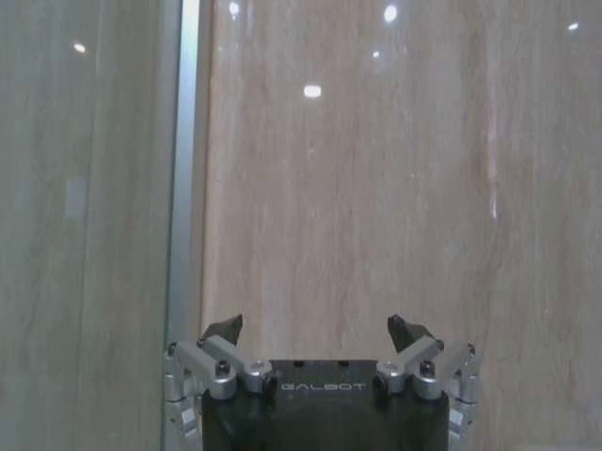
| the point at (285, 298) distance to camera | 391 mm |
| the point at (538, 257) distance to camera | 389 mm |
| camera range to the point at (542, 306) | 388 mm |
